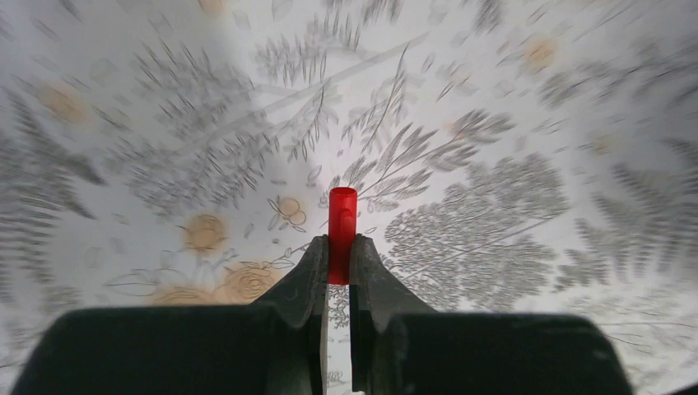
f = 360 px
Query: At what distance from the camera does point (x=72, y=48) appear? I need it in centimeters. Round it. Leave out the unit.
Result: 14
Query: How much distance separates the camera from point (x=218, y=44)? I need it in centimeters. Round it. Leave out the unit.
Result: 15
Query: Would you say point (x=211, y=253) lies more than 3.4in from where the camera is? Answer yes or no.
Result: Yes
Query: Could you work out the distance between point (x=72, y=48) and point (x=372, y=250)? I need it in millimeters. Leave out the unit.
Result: 147
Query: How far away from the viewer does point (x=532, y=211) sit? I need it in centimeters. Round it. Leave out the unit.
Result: 20
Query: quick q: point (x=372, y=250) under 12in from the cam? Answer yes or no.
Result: Yes
